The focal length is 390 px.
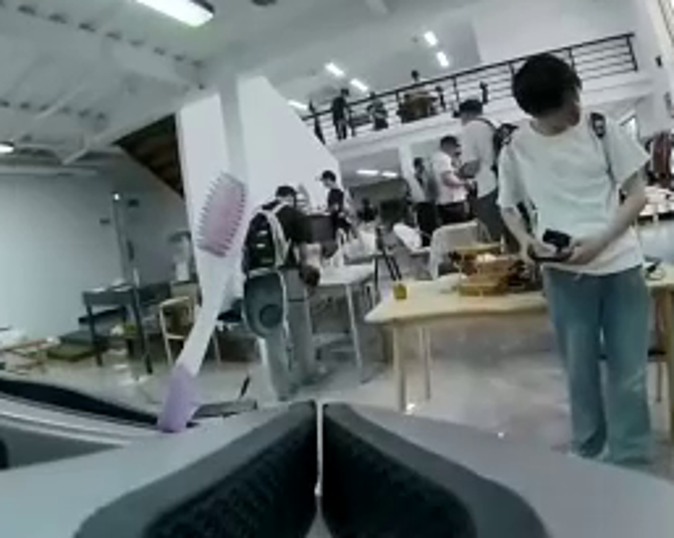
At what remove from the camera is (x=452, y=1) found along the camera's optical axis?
2395mm

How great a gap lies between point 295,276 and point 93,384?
7.778 ft

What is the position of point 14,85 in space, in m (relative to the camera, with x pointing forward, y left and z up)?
(2.692, 2.922, 1.556)

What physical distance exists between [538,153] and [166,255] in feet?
17.357

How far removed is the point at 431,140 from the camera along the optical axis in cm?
564.8

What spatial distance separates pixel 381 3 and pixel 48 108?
3.418m

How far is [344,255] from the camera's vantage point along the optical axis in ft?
12.002

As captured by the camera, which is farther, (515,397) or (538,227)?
(515,397)

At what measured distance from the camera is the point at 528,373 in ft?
8.230

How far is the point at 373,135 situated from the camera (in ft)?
18.526

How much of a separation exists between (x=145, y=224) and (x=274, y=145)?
2.620 m

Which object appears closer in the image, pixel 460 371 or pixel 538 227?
pixel 538 227

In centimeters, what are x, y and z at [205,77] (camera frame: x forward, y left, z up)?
(325.8, 121.5, 174.4)

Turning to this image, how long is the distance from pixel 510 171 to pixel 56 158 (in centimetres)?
530.1

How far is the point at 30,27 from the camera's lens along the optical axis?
6.300ft

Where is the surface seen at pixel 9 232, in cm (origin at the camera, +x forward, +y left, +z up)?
(400.0, 401.2, 31.7)

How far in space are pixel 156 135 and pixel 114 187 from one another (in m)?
1.258

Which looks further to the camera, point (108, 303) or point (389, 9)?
point (108, 303)

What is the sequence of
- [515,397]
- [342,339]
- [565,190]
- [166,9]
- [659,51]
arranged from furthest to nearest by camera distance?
1. [659,51]
2. [342,339]
3. [515,397]
4. [166,9]
5. [565,190]

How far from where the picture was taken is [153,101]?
3529 mm

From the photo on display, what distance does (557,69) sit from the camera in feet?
3.563

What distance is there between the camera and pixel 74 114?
12.171 feet

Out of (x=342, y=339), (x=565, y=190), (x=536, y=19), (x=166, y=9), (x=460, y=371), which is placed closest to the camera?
(x=565, y=190)
